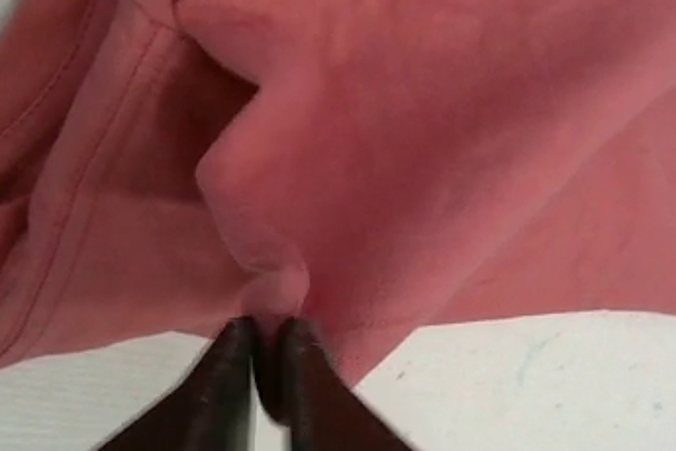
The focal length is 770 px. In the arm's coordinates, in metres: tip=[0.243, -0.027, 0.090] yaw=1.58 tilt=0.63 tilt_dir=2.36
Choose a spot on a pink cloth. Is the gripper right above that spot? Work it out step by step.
Pink cloth: pixel (539, 18)
Going straight down, the gripper lands at: (170, 204)
Offset right in the image ≈ 0.125 m
Offset up in the image ≈ 0.038 m
Image right, in the arm's axes = (cos(yaw), sin(yaw)) = (cos(1.58), sin(1.58)) = (-0.009, 1.000)
Image up, in the arm's axes = (-sin(yaw), cos(yaw)) = (-1.000, -0.009)
Move = offset right · image right + offset up · image up = 0.125 · (-0.009, 1.000) + 0.038 · (-1.000, -0.009) = (-0.039, 0.125) m
Target = tip + move = (0.243, -0.027) + (-0.039, 0.125) = (0.204, 0.098) m
Length of the move = √((-0.039)² + 0.125²) = 0.131 m
Lined up (within 0.02 m)? 0.131 ≥ 0.02, so no
